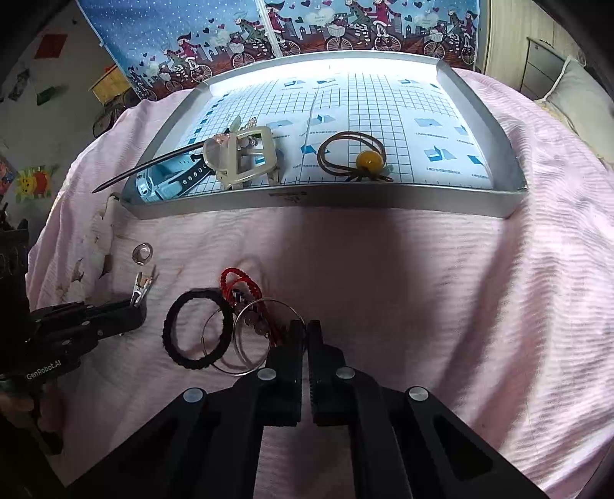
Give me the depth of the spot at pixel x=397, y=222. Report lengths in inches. It's roughly 5.6 inches from the lens.
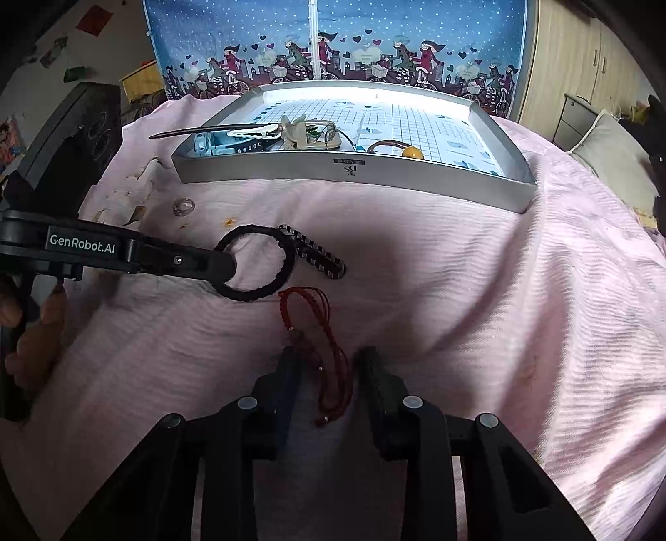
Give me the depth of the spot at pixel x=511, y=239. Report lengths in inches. It's roughly 6.2 inches from the lens.
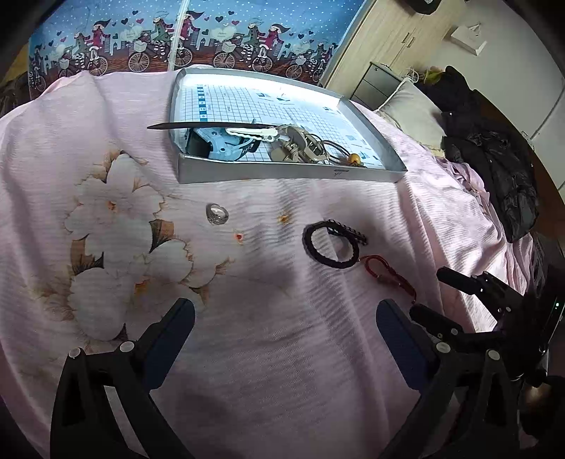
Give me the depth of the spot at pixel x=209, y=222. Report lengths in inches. It's roughly 7.0 inches from the lens.
